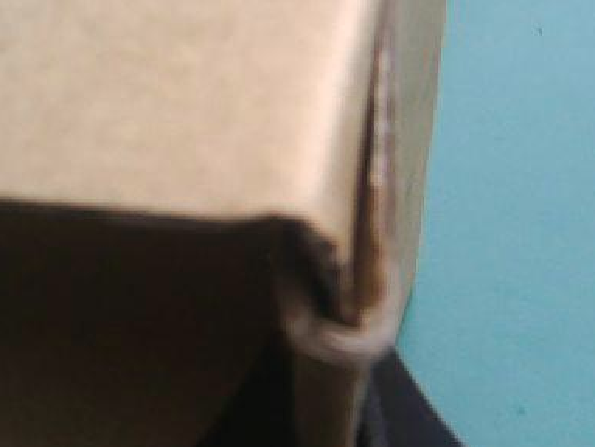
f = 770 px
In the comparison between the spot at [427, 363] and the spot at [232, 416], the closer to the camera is the spot at [232, 416].
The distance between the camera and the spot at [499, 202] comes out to 26.9cm.
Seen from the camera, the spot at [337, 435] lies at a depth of 9.8cm.
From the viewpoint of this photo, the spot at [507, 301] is 24.8cm away.
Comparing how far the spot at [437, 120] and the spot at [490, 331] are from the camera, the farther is the spot at [437, 120].
